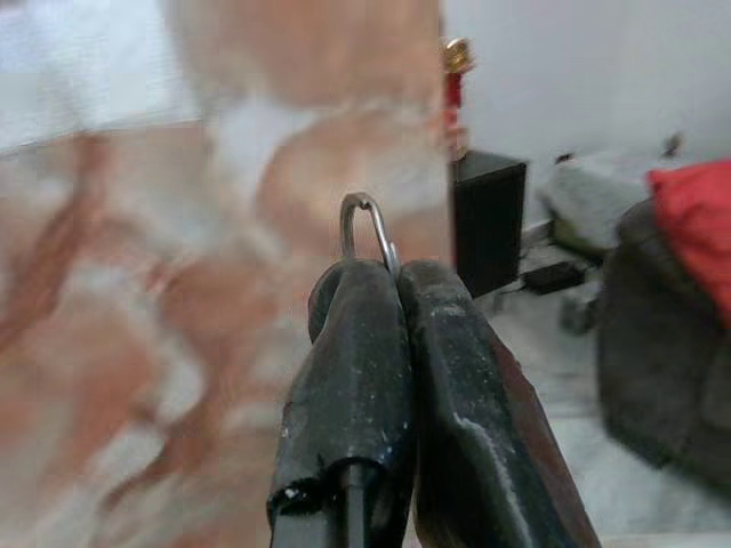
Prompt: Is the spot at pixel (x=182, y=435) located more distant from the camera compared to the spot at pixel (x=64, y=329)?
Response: Yep

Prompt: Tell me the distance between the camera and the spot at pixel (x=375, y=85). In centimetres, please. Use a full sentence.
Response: In this image, the depth of the spot at pixel (x=375, y=85) is roughly 20 cm.

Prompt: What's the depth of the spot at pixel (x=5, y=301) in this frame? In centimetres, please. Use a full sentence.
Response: Seen from the camera, the spot at pixel (x=5, y=301) lies at a depth of 15 cm.

